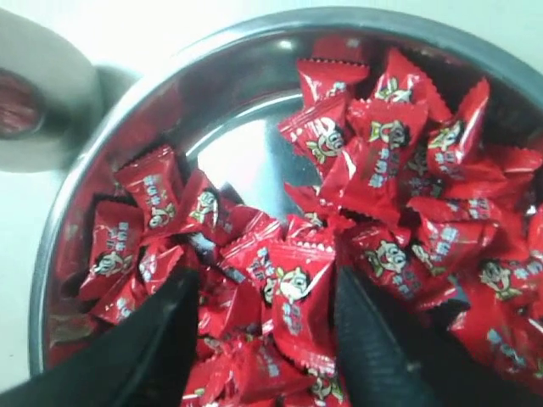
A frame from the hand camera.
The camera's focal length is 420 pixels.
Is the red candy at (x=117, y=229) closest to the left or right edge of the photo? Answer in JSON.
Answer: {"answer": "left"}
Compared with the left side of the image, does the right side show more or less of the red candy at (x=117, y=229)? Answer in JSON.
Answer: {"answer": "less"}
